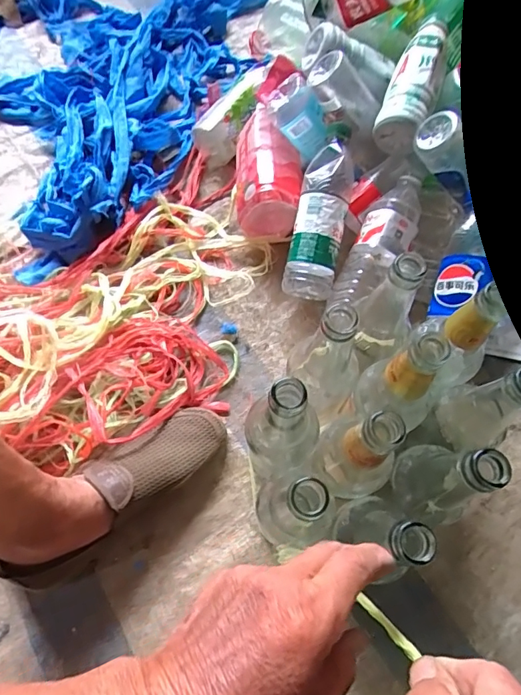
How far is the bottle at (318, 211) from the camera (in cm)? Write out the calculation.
Edges: (336, 140), (304, 299)
Actual size ≈ 21.1 cm
Size in pixels = √((336 - 304)² + (299 - 140)²) = 162 px
Focal length ≈ 450 px
Depth = focal length · actual size / size in pixels = 450 · 21.1 / 162 = 58.6 cm
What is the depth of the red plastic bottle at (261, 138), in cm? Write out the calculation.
Edges: (278, 55), (278, 241)
Actual size ≈ 26.4 cm
Size in pixels = 241 - 55 = 186 px
Depth = focal length · actual size / size in pixels = 450 · 26.4 / 186 = 63.9 cm
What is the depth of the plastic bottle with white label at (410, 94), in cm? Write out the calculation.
Edges: (440, 20), (388, 154)
Actual size ≈ 18.4 cm
Size in pixels = √((440 - 388)² + (154 - 20)²) = 144 px
Depth = focal length · actual size / size in pixels = 450 · 18.4 / 144 = 57.5 cm
